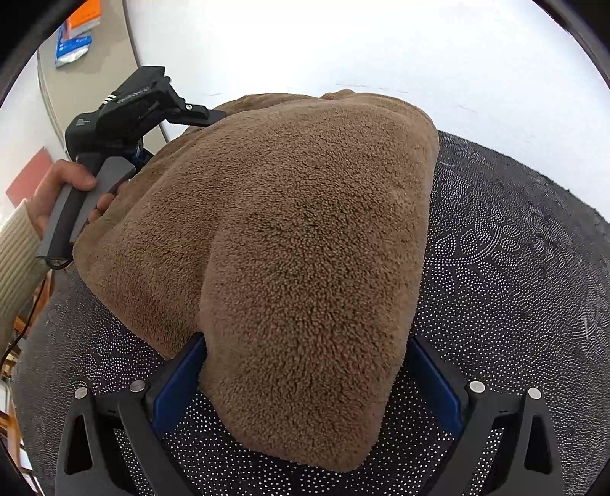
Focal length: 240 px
what is distance of pixel column 467, row 137 to the camera
Tell me briefly.
Answer:
338 millimeters or so.
camera-to-pixel column 134, row 304 minus camera-to-pixel column 289, row 357? Tell me briefly.
Answer:
About 29 millimeters.
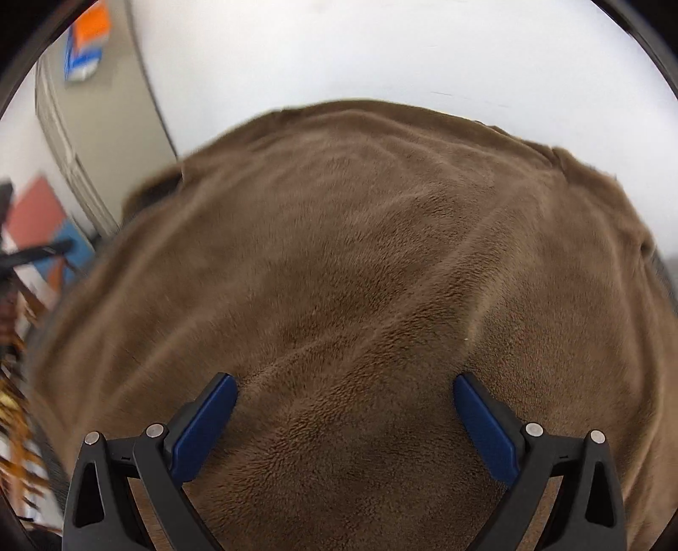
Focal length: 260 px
what is distance of pixel column 382, row 301 to the camera
Tell me briefly.
Answer:
123 millimeters or so.
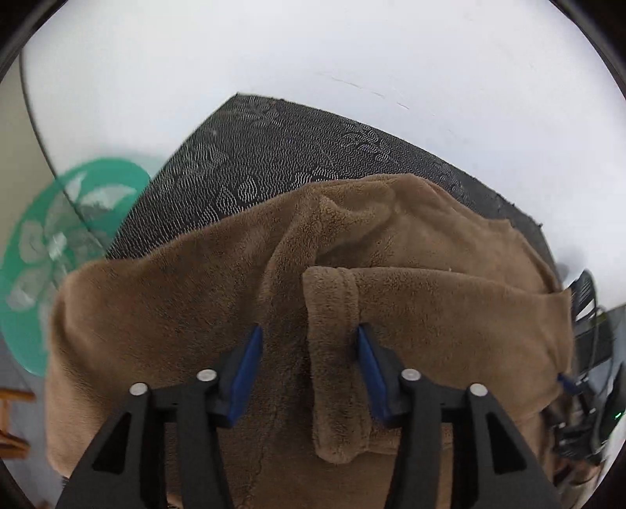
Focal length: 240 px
what is distance of pixel column 481, row 99 to the camera
Tell me briefly.
Answer:
232 millimeters or so.
